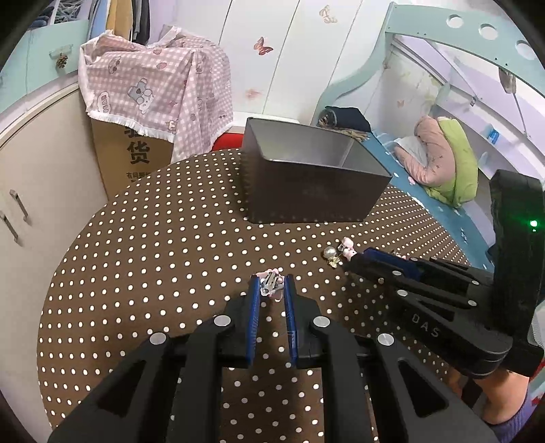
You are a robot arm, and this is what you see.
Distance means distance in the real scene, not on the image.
- pixel (211, 358) / pixel (367, 250) distance: 0.167 m
- pixel (211, 358) distance from lens: 0.058 m
- Distance (pixel (393, 202), pixel (434, 307)): 0.246 m
